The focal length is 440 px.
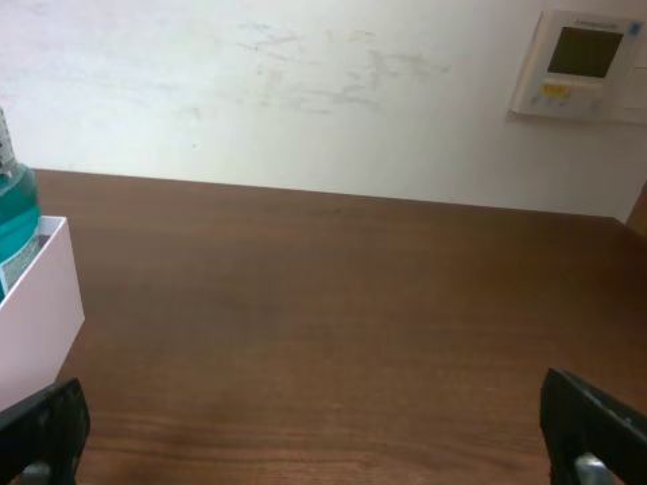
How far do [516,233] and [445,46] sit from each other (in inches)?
10.29

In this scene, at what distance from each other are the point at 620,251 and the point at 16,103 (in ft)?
2.657

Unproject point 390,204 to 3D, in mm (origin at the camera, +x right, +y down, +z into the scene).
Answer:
(94, -55, 632)

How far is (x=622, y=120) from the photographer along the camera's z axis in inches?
24.03

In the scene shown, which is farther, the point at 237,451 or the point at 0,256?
the point at 237,451

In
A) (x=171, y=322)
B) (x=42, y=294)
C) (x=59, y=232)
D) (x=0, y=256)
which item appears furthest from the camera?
(x=171, y=322)

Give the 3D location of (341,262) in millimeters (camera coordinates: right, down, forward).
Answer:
(19, 21, 477)

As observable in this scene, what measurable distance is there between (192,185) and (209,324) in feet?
0.959

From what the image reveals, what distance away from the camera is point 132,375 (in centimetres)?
30.2

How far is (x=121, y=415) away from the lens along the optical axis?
0.894 ft

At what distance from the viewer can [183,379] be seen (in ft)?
1.006

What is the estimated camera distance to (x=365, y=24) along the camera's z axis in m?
0.525

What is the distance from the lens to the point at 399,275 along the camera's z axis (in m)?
0.469

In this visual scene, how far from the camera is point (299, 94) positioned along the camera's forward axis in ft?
1.833

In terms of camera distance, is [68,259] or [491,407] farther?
[491,407]

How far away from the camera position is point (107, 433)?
0.853 feet

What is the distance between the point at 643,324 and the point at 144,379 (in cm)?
47.5

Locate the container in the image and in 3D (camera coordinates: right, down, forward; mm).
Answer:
[19, 321], at (-169, 44, 232)
